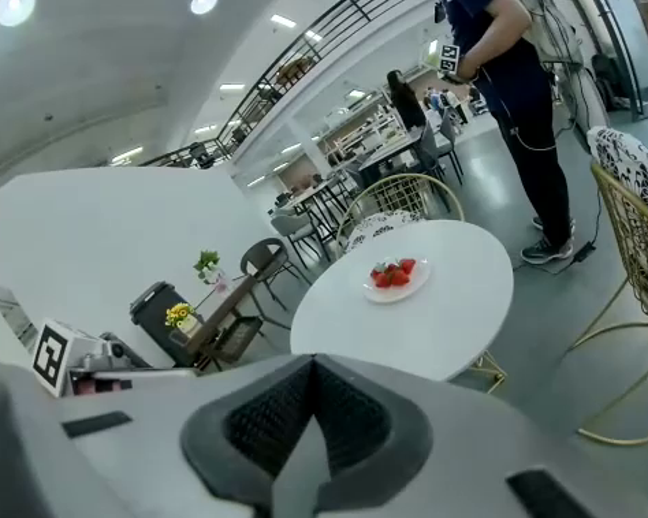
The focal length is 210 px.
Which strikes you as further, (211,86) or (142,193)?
(211,86)

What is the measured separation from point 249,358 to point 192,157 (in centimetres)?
581.5

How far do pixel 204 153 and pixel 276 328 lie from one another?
5.903 meters

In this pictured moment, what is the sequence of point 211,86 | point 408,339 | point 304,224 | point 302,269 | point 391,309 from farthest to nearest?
point 211,86
point 302,269
point 304,224
point 391,309
point 408,339

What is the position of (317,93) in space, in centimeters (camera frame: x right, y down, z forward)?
(-11.0, -353.0, 372.8)

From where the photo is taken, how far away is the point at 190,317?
111.7 centimetres

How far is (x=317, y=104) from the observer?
4267 millimetres

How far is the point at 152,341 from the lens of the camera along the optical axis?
1947 mm

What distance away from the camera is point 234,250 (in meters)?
3.293

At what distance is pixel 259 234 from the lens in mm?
3789

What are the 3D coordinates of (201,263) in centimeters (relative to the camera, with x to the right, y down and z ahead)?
(-85.3, 3.0, 131.8)

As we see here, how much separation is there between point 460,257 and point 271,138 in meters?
5.731

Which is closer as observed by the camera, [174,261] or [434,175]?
[434,175]

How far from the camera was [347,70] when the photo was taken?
3.298 m

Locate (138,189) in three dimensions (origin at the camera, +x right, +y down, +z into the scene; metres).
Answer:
(-2.749, -1.040, 2.362)

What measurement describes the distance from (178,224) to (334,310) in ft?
10.564

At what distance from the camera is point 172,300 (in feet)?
6.533

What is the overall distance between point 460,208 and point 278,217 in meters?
1.937

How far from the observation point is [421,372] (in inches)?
9.16

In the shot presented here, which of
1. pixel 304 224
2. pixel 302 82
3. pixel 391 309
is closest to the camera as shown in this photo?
pixel 391 309

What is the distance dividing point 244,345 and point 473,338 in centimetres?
138.8

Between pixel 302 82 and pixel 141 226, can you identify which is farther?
pixel 302 82

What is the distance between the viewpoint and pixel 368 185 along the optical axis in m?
2.065
